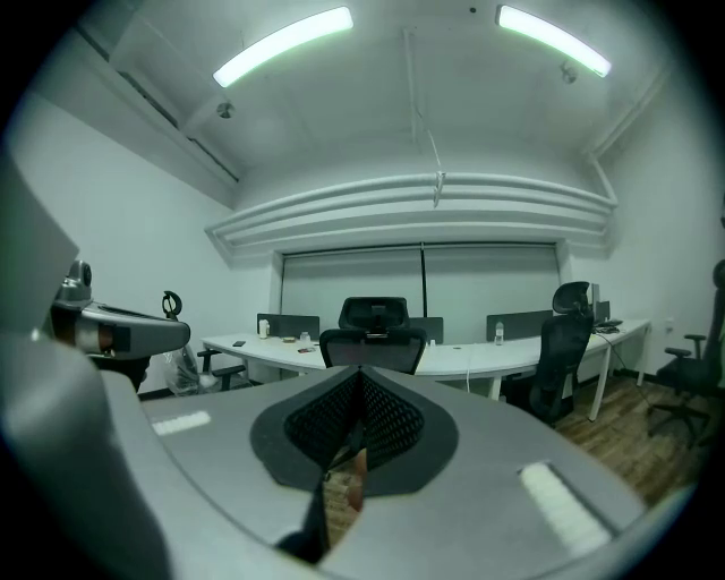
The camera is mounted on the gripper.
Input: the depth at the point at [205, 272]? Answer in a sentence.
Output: The camera is 1.69 m from the point at [205, 272].
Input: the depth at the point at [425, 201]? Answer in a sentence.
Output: The camera is 1.46 m from the point at [425, 201].
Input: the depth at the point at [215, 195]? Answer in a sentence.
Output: The camera is 1.79 m from the point at [215, 195].
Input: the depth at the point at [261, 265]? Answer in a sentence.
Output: The camera is 1.97 m from the point at [261, 265].
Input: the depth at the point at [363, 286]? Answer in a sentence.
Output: The camera is 1.83 m from the point at [363, 286].
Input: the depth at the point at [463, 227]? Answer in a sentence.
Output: The camera is 1.52 m from the point at [463, 227].
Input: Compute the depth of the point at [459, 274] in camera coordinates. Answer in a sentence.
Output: It's roughly 1.63 m from the lens.
